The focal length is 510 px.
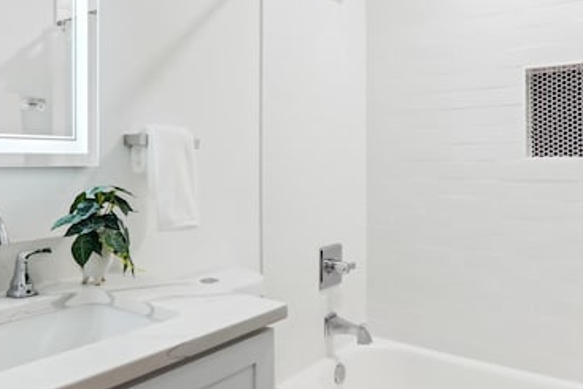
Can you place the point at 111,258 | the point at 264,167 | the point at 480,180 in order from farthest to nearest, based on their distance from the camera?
the point at 480,180, the point at 264,167, the point at 111,258

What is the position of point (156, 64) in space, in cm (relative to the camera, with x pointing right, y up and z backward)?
(-39, 37, -141)

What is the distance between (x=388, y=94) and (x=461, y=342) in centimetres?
117

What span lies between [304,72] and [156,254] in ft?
3.37

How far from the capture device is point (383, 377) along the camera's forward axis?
2.33 m

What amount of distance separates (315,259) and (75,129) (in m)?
1.21

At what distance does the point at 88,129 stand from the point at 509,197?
1.71 meters

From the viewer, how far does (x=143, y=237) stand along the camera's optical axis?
4.59 feet

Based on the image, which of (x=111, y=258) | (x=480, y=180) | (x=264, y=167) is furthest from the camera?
(x=480, y=180)

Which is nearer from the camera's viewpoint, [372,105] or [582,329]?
[582,329]

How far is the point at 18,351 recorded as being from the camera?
0.95 metres

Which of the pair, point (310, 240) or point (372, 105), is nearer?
point (310, 240)

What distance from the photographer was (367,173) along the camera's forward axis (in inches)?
98.9

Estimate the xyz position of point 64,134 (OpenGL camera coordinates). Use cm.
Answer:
(-55, 15, -119)

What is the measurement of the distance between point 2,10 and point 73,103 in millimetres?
255

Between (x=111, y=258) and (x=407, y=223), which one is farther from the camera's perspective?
(x=407, y=223)

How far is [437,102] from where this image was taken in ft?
7.59

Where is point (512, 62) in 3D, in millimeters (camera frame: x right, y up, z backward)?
(913, 551, -2141)

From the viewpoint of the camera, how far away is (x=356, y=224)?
8.00 feet

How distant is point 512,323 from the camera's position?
2.20m

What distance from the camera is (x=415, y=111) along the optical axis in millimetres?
2370

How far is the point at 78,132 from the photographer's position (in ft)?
3.95

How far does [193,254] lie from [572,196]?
4.89 ft
